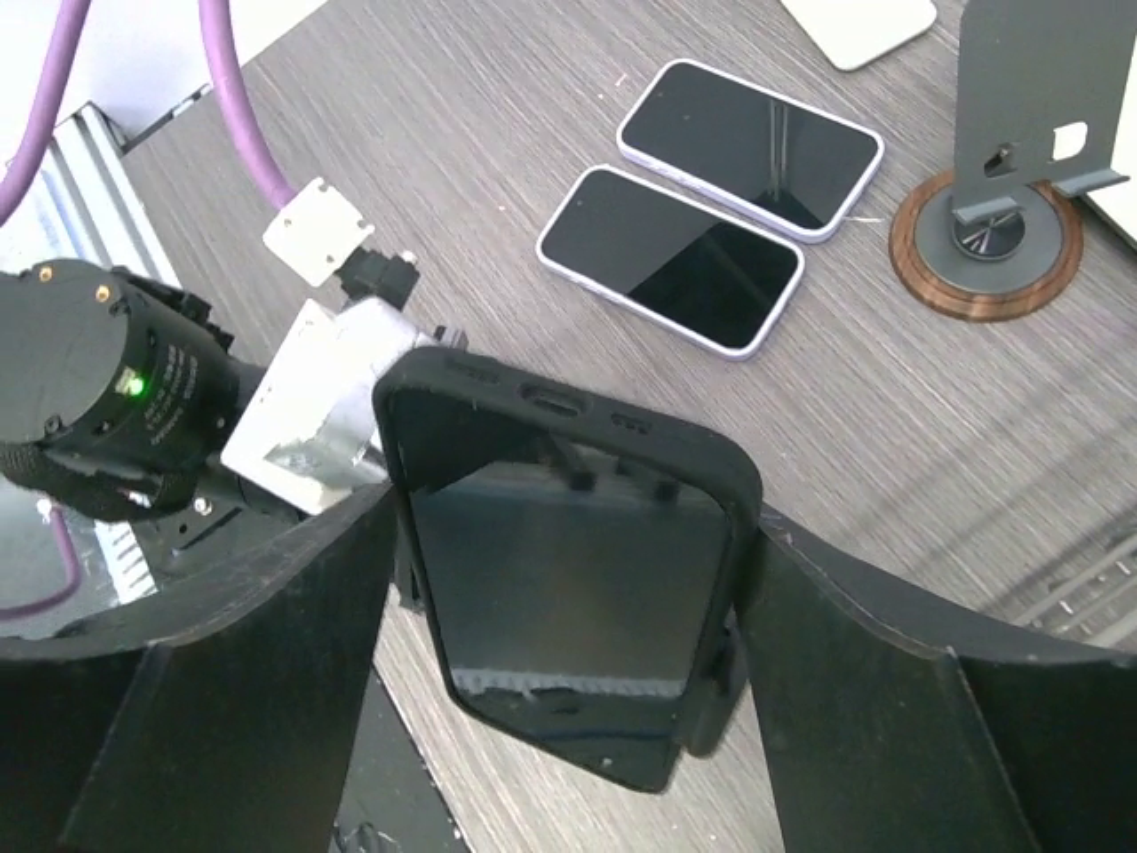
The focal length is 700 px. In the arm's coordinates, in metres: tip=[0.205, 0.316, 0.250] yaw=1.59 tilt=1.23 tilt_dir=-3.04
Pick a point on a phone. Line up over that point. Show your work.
Phone: at (562, 569)
Going straight down, the gripper lands at: (669, 608)
Gap right in the image ≈ 0.001 m
Gap up in the image ≈ -0.012 m (measured parallel to the ground, though from here the point appears above the landing spot)
Image right, in the arm's axes = (cos(yaw), sin(yaw)) = (cos(1.59), sin(1.59)) = (-0.019, 1.000)
Image up, in the arm's axes = (-sin(yaw), cos(yaw)) = (-1.000, -0.019)
Move = gap right · image right + gap up · image up = 0.001 · (-0.019, 1.000) + (-0.012) · (-1.000, -0.019) = (0.012, 0.001) m
Goal = tip + move = (0.205, 0.316) + (0.012, 0.001) = (0.217, 0.317) m
Length of the move = √(0.012² + 0.001²) = 0.012 m
Already lined up (within 0.02 m)? 0.012 < 0.02, so yes
